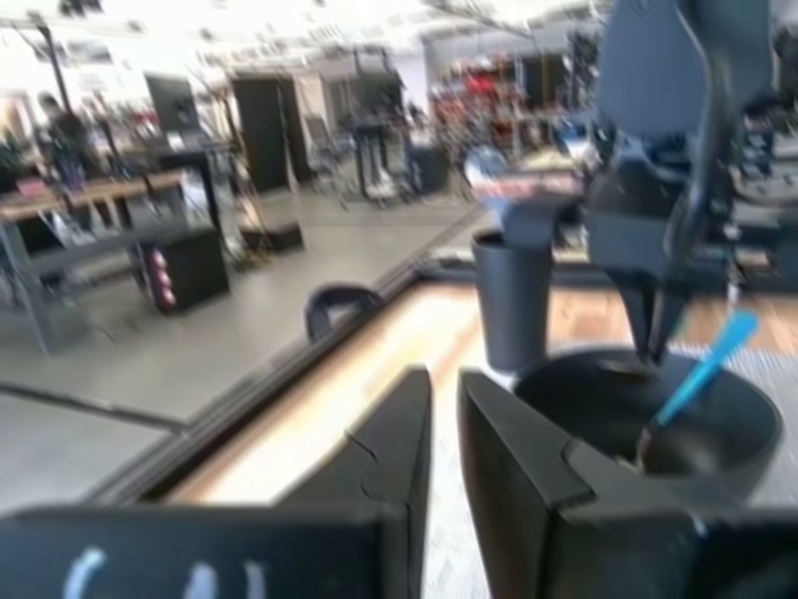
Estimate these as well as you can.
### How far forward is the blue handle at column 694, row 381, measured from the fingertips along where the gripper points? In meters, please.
Something like 0.214 metres.

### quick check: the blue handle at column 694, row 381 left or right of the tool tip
Confirmed: right.

